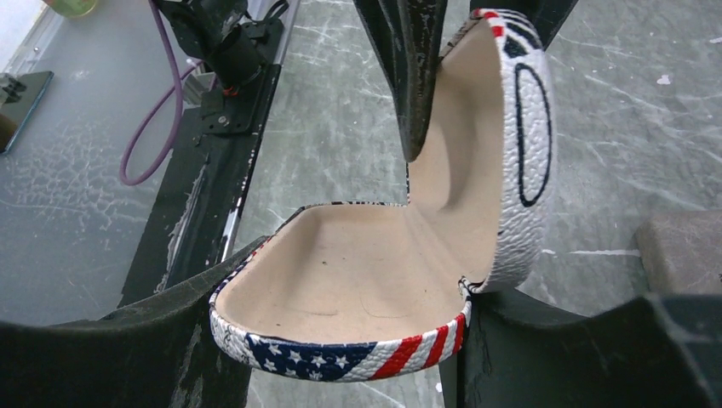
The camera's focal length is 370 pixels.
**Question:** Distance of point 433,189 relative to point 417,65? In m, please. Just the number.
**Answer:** 0.040

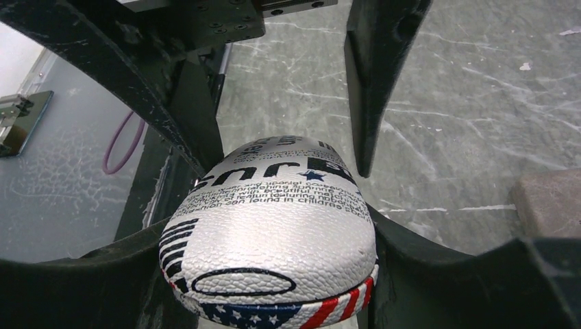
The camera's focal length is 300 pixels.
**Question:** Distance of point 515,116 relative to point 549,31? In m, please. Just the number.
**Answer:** 0.140

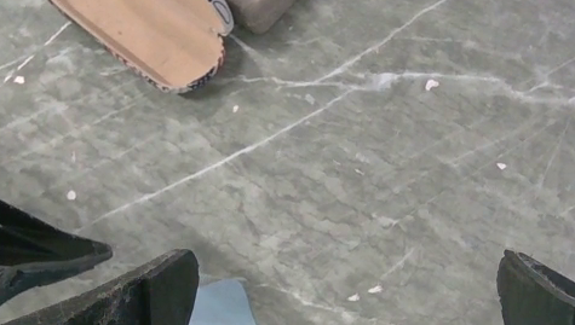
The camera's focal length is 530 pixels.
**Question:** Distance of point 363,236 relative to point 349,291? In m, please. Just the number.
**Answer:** 0.037

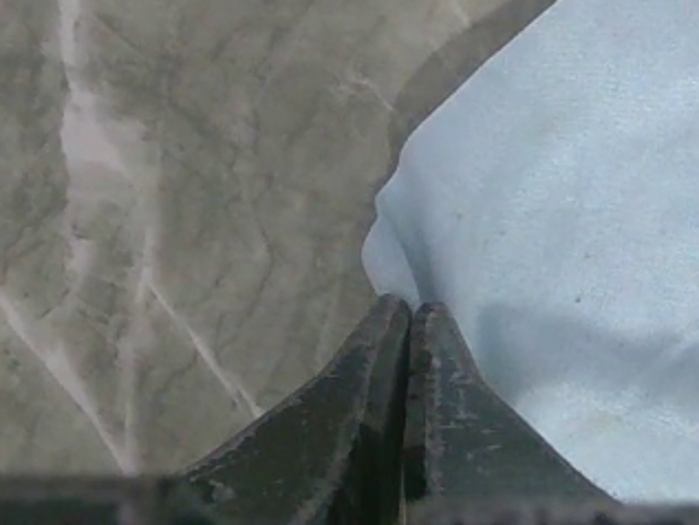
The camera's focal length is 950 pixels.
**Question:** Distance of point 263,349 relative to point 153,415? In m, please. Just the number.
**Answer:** 0.020

